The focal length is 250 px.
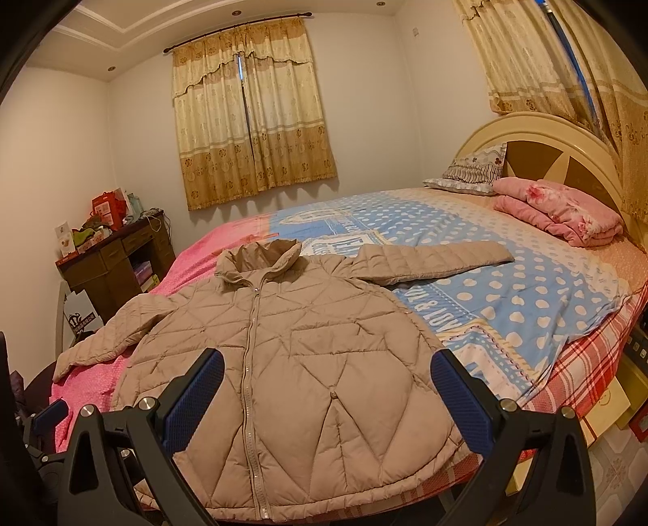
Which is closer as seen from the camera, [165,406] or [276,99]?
[165,406]

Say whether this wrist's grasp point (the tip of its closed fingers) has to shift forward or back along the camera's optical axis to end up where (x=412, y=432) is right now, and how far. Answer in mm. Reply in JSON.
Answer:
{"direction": "forward", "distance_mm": 69}

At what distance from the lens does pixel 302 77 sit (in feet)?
5.667

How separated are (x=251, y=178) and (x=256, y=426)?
218.7 centimetres

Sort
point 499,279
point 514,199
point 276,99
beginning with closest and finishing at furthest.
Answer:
point 499,279 → point 514,199 → point 276,99

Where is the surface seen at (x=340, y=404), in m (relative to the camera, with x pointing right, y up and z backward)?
(0.014, -0.134, -0.240)

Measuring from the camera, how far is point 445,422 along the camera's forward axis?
0.642 feet

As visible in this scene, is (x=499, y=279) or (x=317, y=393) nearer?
(x=317, y=393)

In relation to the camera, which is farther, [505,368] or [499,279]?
[499,279]

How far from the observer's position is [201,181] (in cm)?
198.6

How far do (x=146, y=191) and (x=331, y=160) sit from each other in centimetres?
187.0

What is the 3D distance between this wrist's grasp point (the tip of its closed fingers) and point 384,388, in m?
0.156

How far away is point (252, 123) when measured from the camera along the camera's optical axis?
1848 mm

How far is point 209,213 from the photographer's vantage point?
85.08 inches

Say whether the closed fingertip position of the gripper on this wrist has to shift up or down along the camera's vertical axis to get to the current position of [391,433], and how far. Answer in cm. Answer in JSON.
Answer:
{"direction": "down", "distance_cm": 11.6}

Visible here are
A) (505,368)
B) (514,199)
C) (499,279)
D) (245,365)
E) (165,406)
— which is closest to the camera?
(165,406)

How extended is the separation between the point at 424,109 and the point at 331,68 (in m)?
0.956

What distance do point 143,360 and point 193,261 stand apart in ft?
1.918

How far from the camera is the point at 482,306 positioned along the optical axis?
1.185 ft

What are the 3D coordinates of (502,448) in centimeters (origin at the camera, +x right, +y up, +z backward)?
(4.9, -4.8, -4.4)

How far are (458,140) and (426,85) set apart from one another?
2.211 feet

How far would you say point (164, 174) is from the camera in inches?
74.85

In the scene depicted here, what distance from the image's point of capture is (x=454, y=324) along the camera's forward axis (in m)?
0.342

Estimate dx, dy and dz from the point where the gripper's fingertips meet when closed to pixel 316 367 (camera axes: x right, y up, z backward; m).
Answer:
(-0.014, -0.073, -0.161)

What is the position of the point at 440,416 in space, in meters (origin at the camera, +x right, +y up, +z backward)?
(0.112, -0.140, -0.203)

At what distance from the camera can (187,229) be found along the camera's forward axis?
2.179m

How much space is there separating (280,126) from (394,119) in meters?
1.087
